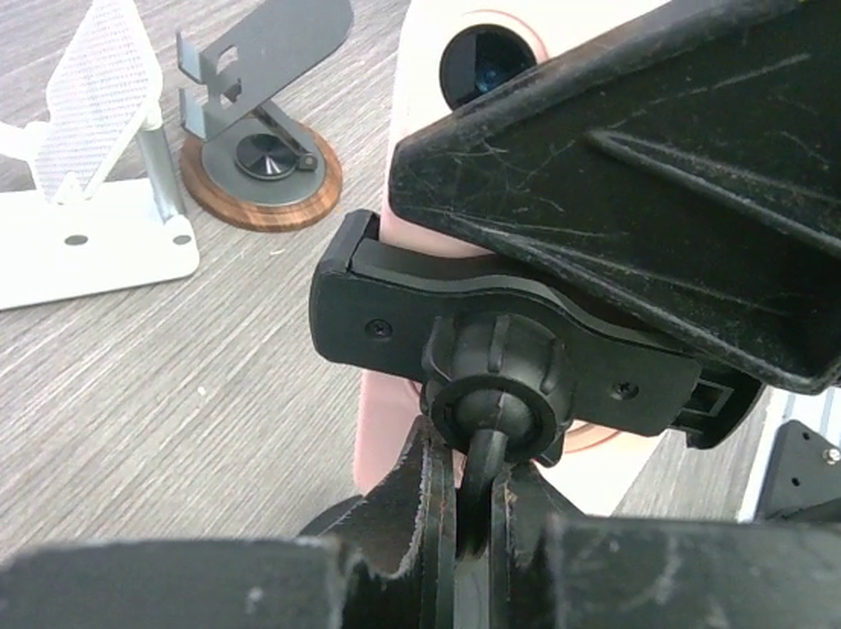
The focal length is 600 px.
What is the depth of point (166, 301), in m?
0.31
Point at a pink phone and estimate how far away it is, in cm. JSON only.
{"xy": [463, 46], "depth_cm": 9.1}
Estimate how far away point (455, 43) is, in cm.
9.0
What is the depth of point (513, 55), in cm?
9.0
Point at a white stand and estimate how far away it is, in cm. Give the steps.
Position in the image: (75, 236)
Opposite edges: (58, 66), (99, 291)
Apparent size = sqrt((99 - 58)^2 + (291 - 66)^2) = 229 px
Physical size ≈ 10.0 cm
Distance = focal length * physical size / apparent size = 600 * 10.0 / 229 = 26.2 cm
